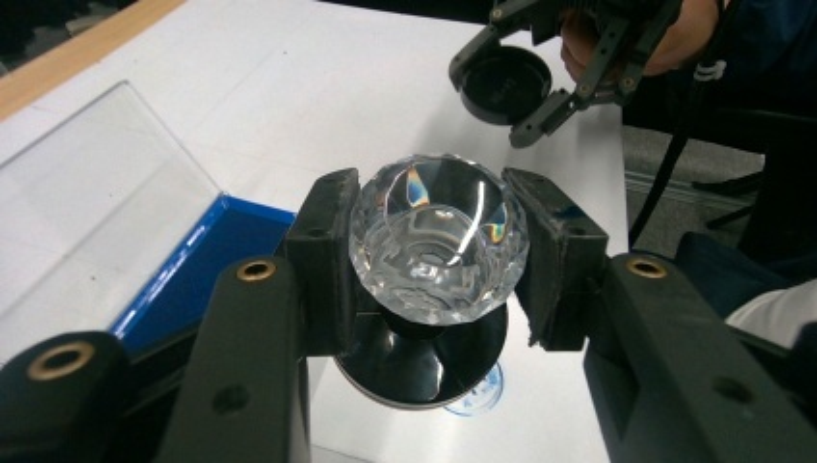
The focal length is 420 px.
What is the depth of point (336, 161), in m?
0.324
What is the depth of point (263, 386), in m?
0.053
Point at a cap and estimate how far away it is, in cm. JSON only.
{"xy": [501, 81], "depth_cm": 25.1}
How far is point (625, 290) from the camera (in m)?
0.070
